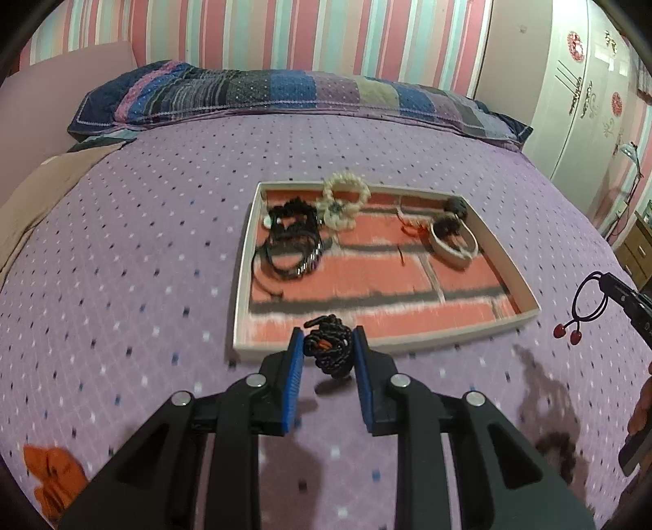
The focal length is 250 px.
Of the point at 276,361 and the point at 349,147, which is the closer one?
the point at 276,361

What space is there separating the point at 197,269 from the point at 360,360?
0.231 meters

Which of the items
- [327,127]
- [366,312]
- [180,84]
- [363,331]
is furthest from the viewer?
[180,84]

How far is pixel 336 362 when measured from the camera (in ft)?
0.364

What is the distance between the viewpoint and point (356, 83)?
2.541 feet

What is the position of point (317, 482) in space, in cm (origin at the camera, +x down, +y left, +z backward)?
(15.2, 0.7, -12.9)

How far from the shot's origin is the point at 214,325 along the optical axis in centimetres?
21.2

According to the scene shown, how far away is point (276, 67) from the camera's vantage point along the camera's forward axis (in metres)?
1.097

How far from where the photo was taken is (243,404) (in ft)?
0.207

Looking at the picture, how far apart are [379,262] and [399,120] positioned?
2.636ft

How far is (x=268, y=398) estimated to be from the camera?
7.0 cm

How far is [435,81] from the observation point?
3.933 feet

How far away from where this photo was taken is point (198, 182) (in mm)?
391

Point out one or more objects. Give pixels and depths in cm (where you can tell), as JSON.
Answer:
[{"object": "purple diamond-patterned bedspread", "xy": [135, 261], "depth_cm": 25.0}, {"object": "cream pearl-bead bracelet", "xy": [344, 202]}, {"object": "orange fleck", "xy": [324, 344], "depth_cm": 11.1}, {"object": "orange fabric scrunchie", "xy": [55, 479]}, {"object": "white bangle", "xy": [454, 247]}]

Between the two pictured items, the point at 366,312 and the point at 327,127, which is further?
the point at 327,127

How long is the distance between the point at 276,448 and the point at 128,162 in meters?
0.697

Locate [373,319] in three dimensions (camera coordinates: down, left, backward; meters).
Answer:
(0.050, -0.045, -0.236)

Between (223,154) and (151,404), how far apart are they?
49.6 centimetres
